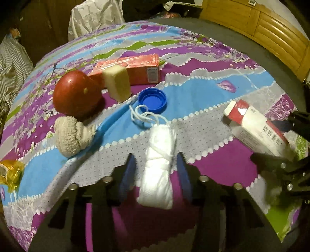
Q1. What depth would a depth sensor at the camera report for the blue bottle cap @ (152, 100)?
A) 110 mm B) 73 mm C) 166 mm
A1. C)

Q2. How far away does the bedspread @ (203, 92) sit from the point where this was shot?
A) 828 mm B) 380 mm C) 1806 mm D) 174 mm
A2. D)

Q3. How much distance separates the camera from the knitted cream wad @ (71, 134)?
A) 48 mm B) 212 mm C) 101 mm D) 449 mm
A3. C)

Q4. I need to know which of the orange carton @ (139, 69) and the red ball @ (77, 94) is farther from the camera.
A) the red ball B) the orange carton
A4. B)

